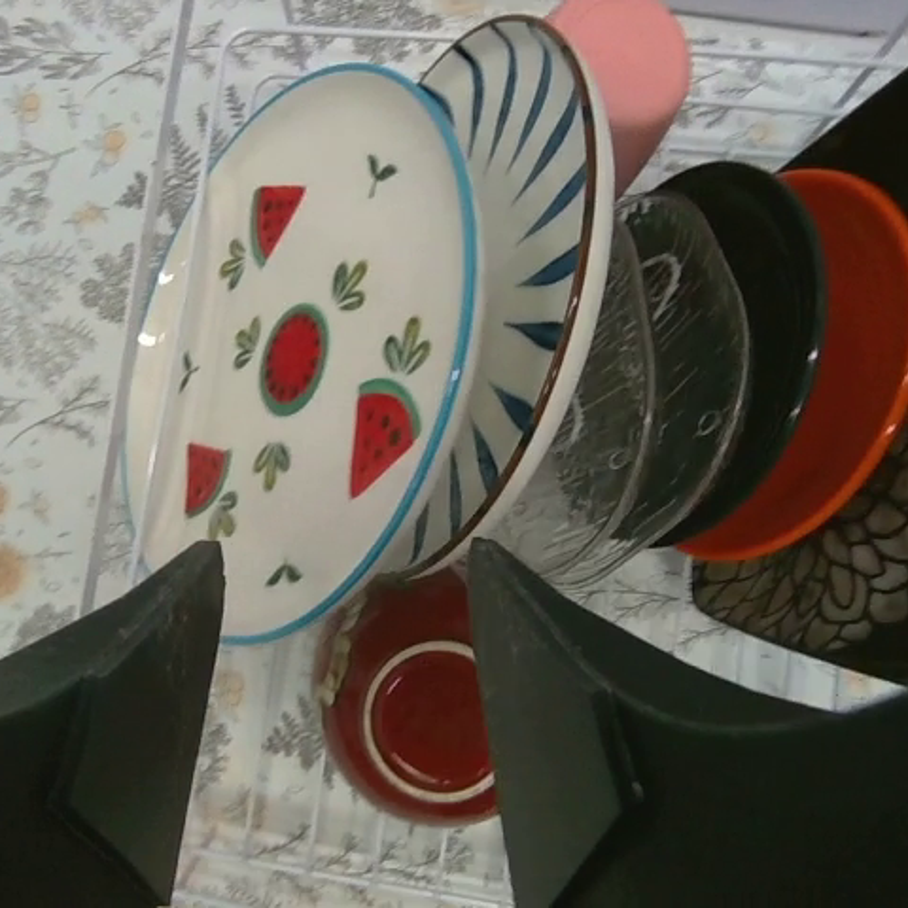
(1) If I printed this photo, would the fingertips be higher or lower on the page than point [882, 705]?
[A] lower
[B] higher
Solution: B
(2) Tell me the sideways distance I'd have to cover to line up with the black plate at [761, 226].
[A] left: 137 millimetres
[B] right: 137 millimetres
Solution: B
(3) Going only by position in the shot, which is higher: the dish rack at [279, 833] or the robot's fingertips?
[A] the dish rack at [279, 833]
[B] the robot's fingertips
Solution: B
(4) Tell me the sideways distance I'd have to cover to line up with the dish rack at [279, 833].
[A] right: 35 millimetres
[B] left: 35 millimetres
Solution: B
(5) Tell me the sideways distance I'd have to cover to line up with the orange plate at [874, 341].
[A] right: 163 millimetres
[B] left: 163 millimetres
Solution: A
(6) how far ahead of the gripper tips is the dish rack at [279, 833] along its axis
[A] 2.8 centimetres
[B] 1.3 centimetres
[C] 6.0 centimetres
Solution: B
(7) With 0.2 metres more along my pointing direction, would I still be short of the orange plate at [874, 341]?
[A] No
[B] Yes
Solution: A
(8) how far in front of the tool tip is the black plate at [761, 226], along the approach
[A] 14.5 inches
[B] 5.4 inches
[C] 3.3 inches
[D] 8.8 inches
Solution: B
